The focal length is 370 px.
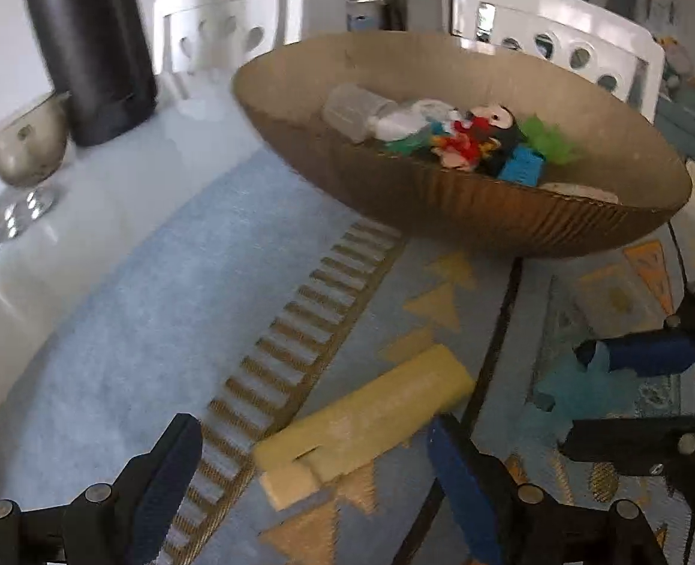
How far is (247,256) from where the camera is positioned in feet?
0.595

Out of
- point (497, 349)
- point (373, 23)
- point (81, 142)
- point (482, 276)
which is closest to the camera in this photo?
point (497, 349)

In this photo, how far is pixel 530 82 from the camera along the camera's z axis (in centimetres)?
25.0

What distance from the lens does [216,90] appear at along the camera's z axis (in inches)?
15.52

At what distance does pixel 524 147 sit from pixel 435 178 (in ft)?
0.582

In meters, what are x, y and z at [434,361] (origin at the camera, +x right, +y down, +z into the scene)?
(0.032, 0.028, 0.130)

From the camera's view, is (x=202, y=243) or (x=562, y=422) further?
(x=202, y=243)

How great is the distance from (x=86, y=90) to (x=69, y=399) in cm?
32.4

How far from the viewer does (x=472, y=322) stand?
0.506ft

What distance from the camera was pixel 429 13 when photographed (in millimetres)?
3798

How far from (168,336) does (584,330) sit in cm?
19.4

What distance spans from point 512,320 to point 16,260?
32.4cm

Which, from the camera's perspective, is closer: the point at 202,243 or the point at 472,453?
the point at 472,453

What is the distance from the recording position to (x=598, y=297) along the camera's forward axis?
0.165 meters

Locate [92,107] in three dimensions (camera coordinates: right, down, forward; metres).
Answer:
(-0.257, -0.193, 0.286)

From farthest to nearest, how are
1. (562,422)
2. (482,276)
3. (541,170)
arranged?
(541,170), (482,276), (562,422)

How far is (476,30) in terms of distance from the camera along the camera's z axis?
518 mm

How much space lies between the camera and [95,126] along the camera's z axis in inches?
11.92

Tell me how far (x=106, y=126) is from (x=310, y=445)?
387 mm

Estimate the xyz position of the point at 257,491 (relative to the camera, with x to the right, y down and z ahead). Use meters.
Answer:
(-0.029, 0.069, 0.106)

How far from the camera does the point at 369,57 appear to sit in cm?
26.5

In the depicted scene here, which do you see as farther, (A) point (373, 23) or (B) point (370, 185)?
(A) point (373, 23)

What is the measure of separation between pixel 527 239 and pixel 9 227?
1.229ft
